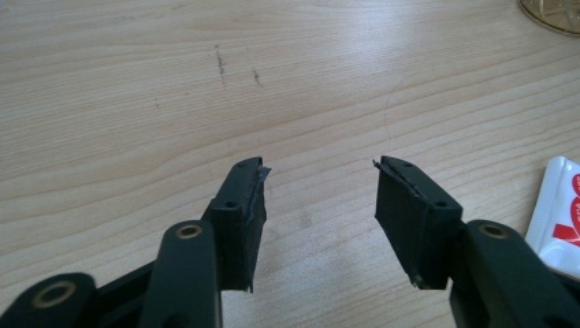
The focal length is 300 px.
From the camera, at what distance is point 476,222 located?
7.0 centimetres

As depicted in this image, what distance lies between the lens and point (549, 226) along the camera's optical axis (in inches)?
5.20

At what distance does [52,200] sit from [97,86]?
78 millimetres

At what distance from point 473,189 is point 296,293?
10.5cm

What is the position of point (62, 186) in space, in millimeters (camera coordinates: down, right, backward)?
(12, -118, -153)

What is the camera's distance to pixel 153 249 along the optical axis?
0.14 metres

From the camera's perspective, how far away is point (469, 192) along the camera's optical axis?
0.15 metres

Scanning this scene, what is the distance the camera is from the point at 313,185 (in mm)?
153

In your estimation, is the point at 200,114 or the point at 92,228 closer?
the point at 92,228

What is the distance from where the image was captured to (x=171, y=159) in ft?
0.53

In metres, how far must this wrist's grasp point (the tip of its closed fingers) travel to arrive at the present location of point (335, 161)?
0.05

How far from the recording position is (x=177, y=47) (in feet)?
0.68

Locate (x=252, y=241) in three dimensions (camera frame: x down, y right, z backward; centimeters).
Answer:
(2.1, -1.0, -8.1)

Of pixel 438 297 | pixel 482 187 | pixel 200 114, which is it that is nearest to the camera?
pixel 438 297

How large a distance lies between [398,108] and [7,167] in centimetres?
22.1

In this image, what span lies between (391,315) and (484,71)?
0.552 feet

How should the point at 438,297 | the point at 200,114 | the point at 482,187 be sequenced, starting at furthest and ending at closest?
1. the point at 200,114
2. the point at 482,187
3. the point at 438,297

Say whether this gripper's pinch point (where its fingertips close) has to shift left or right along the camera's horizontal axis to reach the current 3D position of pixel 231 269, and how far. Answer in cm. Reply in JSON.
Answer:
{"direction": "left", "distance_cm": 2.5}

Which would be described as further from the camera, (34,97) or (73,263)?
(34,97)

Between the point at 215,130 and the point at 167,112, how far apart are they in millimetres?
33

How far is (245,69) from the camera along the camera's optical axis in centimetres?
19.6

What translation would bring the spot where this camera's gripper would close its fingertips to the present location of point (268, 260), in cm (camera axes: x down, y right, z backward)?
(3.6, -1.9, -2.1)

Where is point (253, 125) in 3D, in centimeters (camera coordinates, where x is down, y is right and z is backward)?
(-2.3, -2.1, -17.3)

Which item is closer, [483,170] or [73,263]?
[73,263]

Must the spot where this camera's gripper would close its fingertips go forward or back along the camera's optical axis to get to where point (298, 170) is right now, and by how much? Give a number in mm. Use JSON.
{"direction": "forward", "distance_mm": 44}

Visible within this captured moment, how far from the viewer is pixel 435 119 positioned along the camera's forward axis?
17.5 cm

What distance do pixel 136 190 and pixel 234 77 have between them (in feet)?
0.30
